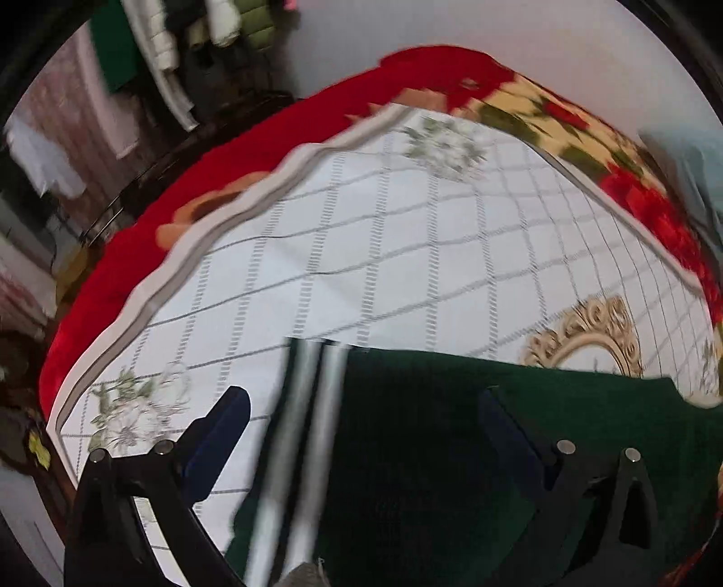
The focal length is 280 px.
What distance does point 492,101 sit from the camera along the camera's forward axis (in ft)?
1.525

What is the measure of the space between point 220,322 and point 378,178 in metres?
0.252

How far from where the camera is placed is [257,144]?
356 mm

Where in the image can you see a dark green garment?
(429, 452)

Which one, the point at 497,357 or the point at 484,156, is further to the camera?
the point at 484,156

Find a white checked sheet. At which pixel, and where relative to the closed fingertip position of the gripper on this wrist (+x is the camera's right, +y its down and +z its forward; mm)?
(384, 248), offset (21, -93, 151)

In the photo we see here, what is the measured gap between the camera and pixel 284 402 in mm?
215

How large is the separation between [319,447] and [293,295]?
141 millimetres

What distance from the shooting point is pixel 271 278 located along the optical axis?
10.44 inches

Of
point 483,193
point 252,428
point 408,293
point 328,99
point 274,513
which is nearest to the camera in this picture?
point 274,513

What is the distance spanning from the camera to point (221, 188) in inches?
12.31

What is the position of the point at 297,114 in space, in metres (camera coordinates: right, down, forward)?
(-0.120, -0.340, 0.398)

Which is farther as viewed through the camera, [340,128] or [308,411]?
[340,128]

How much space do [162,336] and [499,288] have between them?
0.357 m

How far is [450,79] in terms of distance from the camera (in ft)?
1.628

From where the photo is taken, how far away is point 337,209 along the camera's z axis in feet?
0.989

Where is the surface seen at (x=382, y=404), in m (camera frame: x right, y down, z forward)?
(0.014, 0.078, 0.206)

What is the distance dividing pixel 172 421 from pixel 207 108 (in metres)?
1.170

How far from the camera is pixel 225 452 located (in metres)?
0.075
